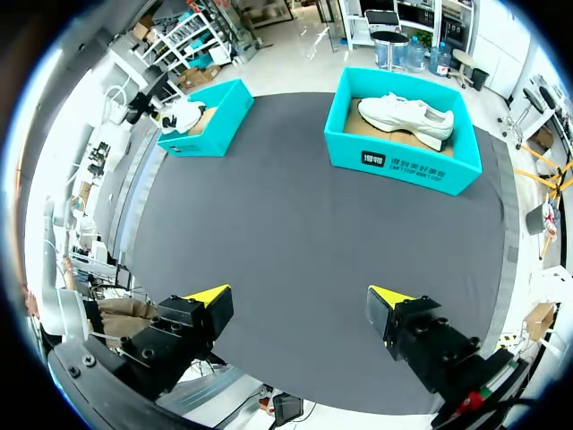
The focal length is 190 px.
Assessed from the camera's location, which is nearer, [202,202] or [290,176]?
[290,176]

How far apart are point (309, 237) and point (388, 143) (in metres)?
0.286

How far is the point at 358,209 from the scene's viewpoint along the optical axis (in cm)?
44.9

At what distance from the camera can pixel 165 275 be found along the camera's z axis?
0.579 meters

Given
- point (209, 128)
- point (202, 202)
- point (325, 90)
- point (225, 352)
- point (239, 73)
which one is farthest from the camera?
point (239, 73)

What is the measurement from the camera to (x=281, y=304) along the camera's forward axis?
44.2cm

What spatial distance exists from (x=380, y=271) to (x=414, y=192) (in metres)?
0.223

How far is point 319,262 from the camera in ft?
1.454

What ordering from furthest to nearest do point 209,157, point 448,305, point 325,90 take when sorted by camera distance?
1. point 325,90
2. point 209,157
3. point 448,305

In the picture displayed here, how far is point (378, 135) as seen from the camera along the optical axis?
18.84 inches

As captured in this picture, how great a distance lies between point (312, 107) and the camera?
572mm

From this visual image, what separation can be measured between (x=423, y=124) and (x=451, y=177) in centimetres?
16.4

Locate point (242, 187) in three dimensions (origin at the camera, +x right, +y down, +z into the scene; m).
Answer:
(-0.182, -0.102, 0.560)

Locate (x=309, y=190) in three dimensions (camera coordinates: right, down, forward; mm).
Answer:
(23, -80, 496)

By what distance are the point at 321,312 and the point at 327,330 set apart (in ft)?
0.161

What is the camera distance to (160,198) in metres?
0.694

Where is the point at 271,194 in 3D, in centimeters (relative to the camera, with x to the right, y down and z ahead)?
(-8.2, -7.2, 52.4)

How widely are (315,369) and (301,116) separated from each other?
0.769 meters

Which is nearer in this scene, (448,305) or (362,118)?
(448,305)

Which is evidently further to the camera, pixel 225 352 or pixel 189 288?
pixel 189 288

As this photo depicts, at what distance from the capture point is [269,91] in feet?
5.962

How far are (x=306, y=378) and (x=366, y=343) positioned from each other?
7.44 inches

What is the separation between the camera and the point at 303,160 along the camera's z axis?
1.720 feet
